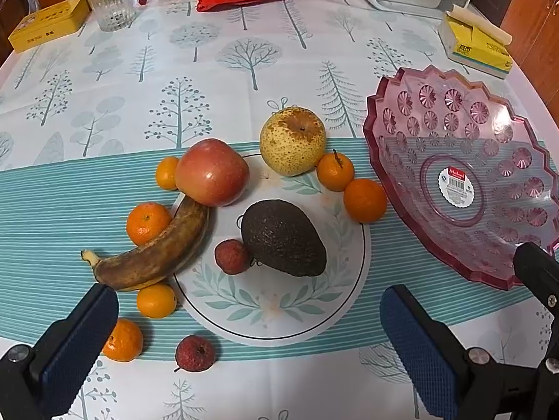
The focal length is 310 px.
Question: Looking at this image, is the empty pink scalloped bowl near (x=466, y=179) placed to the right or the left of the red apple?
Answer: right

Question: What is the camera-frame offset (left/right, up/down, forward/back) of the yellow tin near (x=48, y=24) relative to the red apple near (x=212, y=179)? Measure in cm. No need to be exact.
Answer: left: 39cm, then up: 35cm, then forward: 22cm

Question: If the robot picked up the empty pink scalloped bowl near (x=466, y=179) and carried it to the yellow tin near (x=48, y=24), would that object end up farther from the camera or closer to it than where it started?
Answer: farther

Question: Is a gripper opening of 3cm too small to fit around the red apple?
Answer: yes

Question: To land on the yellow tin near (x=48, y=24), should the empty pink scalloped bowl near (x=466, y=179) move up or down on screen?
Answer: up

